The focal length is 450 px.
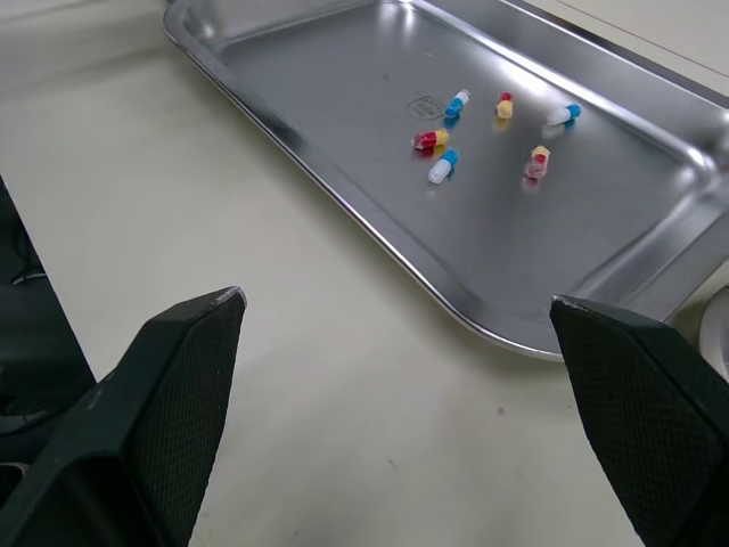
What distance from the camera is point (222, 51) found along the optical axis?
0.286m

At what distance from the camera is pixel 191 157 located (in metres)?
0.228

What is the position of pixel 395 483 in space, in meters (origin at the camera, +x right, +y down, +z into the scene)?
(0.010, 0.063, 0.136)

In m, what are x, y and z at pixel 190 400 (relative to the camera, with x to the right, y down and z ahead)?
(-0.027, 0.019, 0.070)

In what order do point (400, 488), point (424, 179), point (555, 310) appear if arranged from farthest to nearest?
point (424, 179), point (400, 488), point (555, 310)

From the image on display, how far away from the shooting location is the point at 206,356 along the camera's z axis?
0.078 metres

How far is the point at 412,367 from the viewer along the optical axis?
160 millimetres

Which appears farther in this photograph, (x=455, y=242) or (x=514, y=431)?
(x=455, y=242)

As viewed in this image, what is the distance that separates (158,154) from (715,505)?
0.248 m

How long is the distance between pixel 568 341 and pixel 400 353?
0.076 meters

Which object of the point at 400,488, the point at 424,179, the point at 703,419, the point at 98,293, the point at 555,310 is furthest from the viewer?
the point at 424,179

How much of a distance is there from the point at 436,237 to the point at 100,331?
0.140 meters

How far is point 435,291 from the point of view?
148 millimetres

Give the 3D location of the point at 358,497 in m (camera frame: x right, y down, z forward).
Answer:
(-0.001, 0.066, 0.133)

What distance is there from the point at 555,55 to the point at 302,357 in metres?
0.258

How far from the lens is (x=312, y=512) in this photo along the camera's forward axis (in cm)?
12.9

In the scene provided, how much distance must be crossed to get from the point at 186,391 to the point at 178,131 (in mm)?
212

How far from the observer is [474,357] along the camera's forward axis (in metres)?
0.163

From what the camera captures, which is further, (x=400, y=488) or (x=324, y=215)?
(x=324, y=215)

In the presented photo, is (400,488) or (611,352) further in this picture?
(400,488)

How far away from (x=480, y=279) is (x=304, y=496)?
0.105 m

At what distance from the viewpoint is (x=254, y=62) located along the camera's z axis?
11.04 inches

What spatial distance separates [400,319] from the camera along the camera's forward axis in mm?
172
